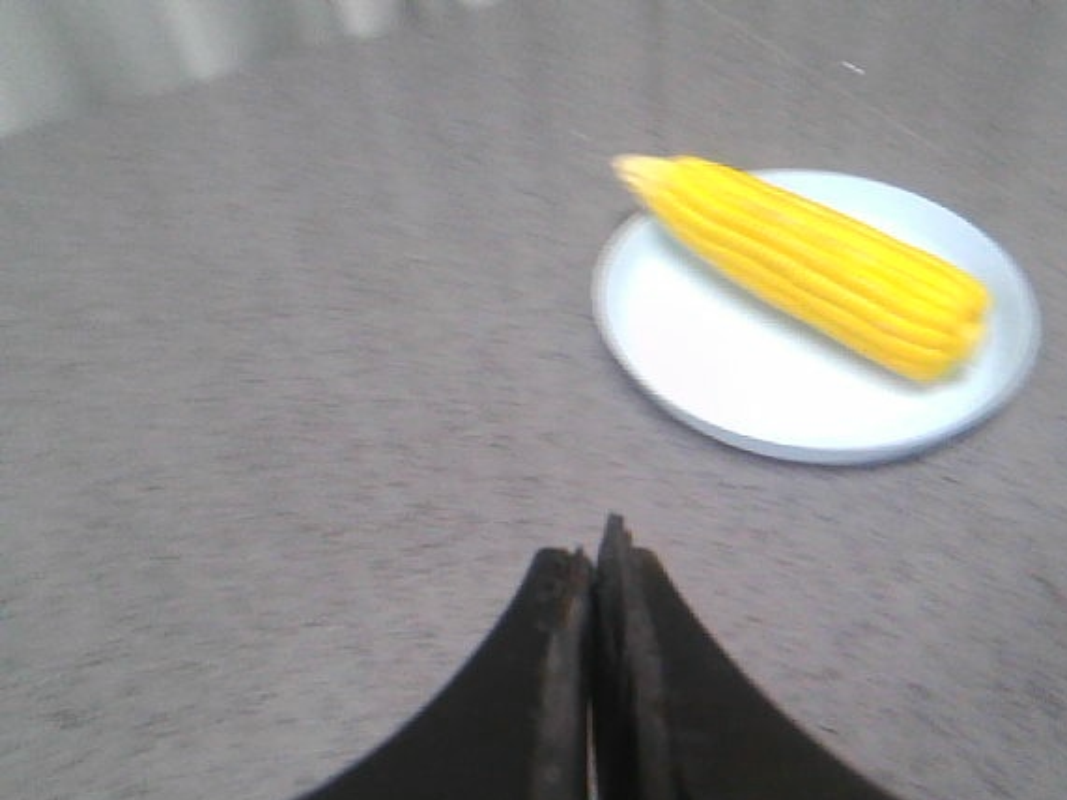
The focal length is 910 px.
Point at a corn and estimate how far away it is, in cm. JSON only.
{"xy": [866, 288], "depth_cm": 36.4}
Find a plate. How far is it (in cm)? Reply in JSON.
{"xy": [737, 369], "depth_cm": 39.2}
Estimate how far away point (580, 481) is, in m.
0.36
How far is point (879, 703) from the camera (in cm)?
28.9
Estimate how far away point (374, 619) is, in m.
0.32
